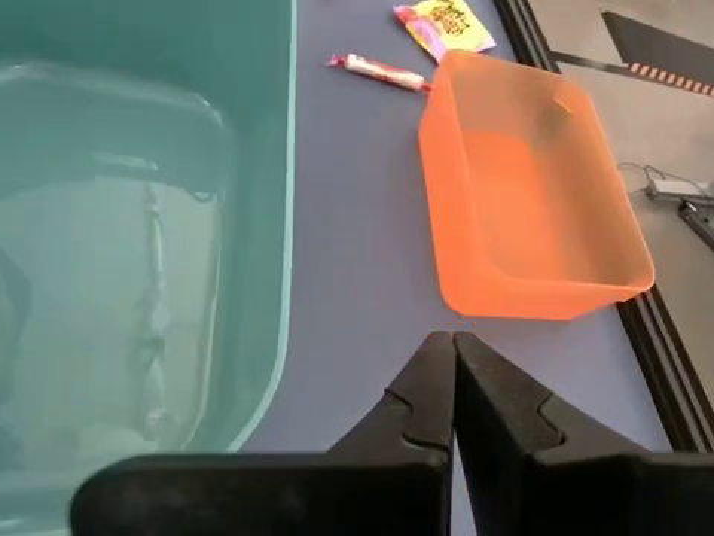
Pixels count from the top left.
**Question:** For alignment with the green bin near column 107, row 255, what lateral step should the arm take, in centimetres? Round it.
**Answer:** left: 17

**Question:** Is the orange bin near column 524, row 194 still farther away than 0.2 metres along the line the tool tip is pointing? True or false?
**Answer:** True

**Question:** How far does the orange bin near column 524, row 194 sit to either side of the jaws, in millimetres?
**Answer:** right: 84

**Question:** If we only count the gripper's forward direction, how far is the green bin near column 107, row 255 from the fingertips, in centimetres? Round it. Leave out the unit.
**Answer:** 14

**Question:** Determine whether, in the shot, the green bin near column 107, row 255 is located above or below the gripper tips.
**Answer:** Above

